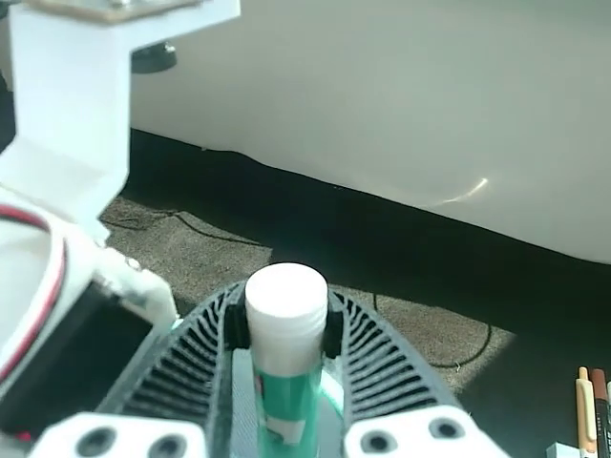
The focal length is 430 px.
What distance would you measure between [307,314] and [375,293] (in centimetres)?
29.7

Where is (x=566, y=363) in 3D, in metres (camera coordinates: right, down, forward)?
(0.210, 0.111, 0.342)

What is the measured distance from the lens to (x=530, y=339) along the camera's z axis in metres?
0.36

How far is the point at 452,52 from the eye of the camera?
357 mm

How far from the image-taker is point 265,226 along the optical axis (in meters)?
0.46

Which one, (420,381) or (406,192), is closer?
(420,381)

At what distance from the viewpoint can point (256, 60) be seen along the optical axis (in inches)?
17.03

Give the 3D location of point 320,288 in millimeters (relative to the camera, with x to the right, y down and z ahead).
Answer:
(5, 17, 113)

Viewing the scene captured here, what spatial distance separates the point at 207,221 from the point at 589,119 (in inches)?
14.15

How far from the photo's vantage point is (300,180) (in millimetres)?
513

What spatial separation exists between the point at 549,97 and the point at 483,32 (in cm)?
7.4

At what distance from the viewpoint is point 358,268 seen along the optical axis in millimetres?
416

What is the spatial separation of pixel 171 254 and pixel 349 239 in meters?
0.18

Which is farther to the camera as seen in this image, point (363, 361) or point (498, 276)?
point (498, 276)

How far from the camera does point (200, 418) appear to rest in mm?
81

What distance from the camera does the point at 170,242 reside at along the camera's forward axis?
17.52 inches

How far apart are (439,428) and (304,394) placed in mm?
56

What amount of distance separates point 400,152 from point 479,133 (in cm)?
7.6

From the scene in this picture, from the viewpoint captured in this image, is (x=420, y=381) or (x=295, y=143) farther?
(x=295, y=143)

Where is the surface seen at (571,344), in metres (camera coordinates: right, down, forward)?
(0.221, 0.100, 0.353)

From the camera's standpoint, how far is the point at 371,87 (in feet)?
1.33
